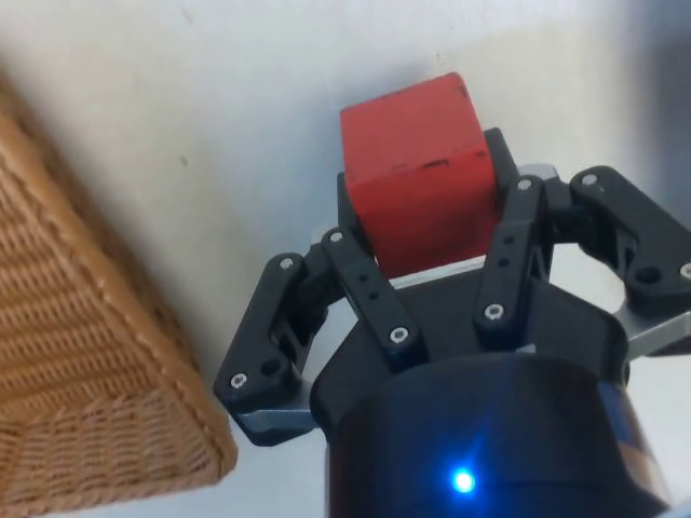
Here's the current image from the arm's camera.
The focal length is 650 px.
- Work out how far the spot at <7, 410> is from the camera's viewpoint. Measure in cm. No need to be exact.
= 42
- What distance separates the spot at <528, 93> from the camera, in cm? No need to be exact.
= 29
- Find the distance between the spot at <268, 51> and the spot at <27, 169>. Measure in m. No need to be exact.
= 0.11
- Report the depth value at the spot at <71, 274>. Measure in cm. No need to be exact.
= 27
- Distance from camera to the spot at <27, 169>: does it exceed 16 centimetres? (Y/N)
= Y
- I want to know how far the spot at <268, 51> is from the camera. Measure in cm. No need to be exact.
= 27
